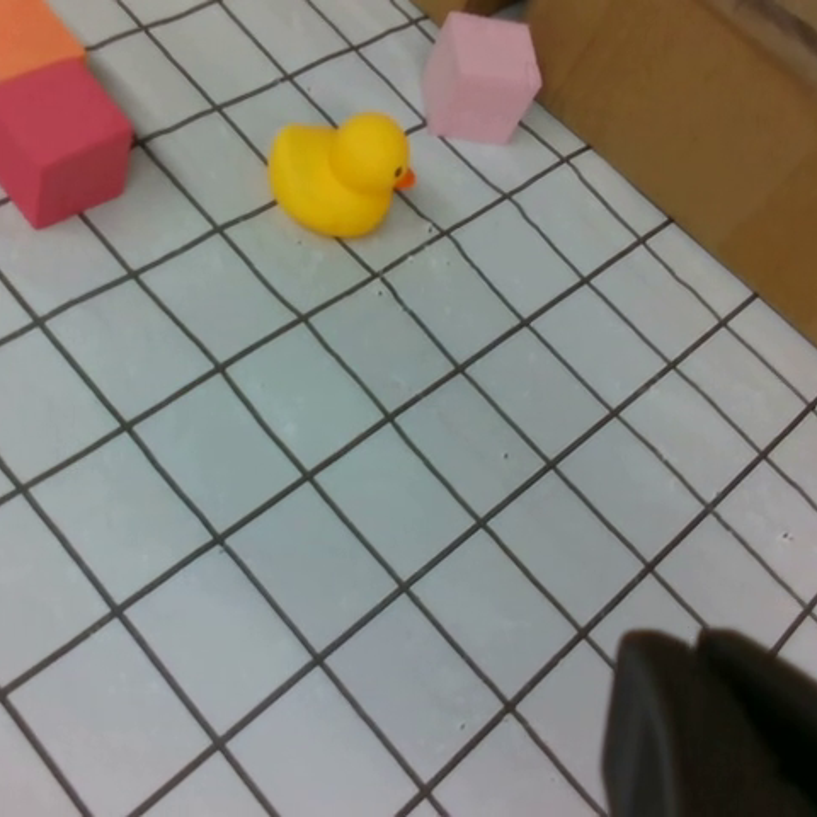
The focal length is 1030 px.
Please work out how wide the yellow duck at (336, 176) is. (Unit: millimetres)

That'd be about 52 millimetres.

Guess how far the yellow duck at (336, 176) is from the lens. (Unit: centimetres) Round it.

38 centimetres.

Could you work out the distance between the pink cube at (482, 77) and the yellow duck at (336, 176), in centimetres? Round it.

Around 8 centimetres, point to point.

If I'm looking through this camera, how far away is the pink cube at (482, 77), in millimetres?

The camera is 410 millimetres from the pink cube at (482, 77).

